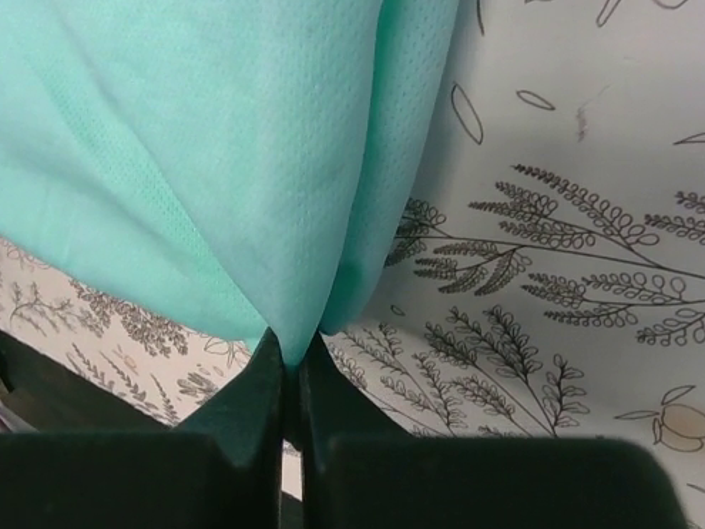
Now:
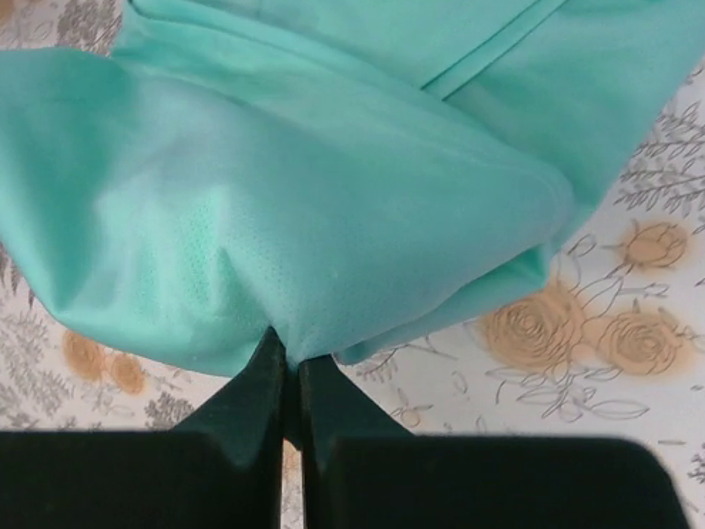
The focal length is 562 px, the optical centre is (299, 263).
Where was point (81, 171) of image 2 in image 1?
out of view
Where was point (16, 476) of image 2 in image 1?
on the gripper
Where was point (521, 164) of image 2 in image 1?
out of view
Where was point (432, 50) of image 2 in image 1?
out of view
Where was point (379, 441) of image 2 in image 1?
on the gripper
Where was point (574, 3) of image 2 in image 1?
out of view
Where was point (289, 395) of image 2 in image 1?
on the gripper
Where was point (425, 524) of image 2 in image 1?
on the gripper
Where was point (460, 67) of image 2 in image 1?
out of view
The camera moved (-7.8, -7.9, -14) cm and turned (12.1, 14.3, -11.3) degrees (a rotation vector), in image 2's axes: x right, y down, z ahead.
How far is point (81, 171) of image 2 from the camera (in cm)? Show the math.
In image 1: out of view, so can't triangulate
Depth by eye: about 18.8 cm
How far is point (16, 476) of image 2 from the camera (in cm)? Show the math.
In image 1: it moves with the camera, so can't triangulate
Depth by eye: about 3.2 cm
